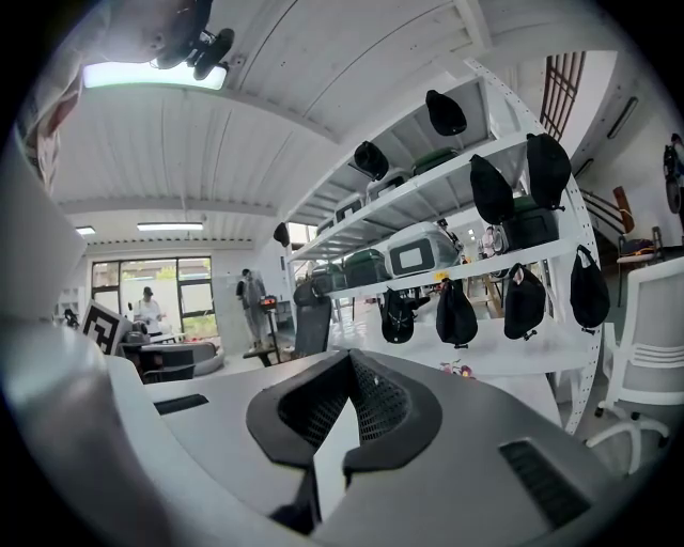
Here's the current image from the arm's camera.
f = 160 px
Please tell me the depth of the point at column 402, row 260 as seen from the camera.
I'd estimate 0.788 metres.
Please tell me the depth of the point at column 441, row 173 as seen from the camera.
I'd estimate 0.545 metres.
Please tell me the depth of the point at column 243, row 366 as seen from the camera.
I'd estimate 2.292 metres.
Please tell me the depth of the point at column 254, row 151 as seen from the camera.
I'd estimate 1.558 metres.
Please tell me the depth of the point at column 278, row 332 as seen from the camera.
I'd estimate 3.790 metres.
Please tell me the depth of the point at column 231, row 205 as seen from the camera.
I'd estimate 2.363 metres.
